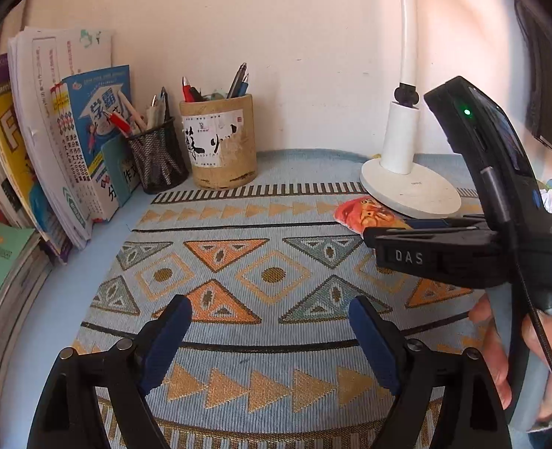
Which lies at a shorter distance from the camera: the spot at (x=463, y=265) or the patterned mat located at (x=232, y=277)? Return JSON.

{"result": "spot at (x=463, y=265)"}

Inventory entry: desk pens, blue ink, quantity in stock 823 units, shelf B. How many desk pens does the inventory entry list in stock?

823 units

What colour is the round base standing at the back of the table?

The round base is white.

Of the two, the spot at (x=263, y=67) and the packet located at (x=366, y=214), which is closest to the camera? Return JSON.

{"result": "packet located at (x=366, y=214)"}

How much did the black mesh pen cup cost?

I can't tell from the photo what the mesh pen cup cost.

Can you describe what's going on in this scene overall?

A desk or table is covered with a cloth patterned with triangles, diamonds and stripes, with books and papers stacked on the left and pens in two holders at the back. A black gripper reaches in from the right, near a small orange-red packet, and a hand is partly visible at the right edge. Two dark gripper fingers also show at the bottom of the view.

